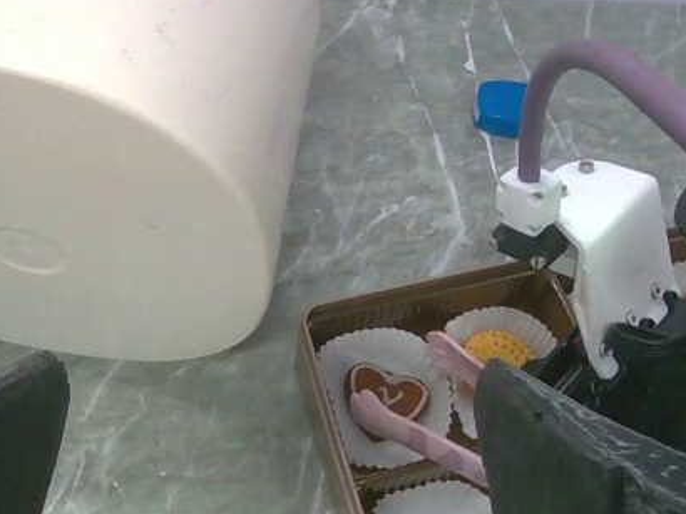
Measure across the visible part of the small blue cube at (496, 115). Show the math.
Actual size ≈ 4.3 cm
Opposite edges: (493, 134), (503, 81)
Size in the image = √((503 - 493)² + (134 - 81)²) = 54 px
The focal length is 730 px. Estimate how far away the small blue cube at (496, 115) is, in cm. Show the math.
Depth = focal length × actual size / size in the image = 730 × 4.3 / 54 = 58.1 cm
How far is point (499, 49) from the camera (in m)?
0.609
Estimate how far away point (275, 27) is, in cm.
31.9
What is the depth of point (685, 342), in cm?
24.2
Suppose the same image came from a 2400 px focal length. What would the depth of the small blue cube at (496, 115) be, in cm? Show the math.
Depth = focal length × actual size / size in the image = 2400 × 4.3 / 54 = 191.1 cm
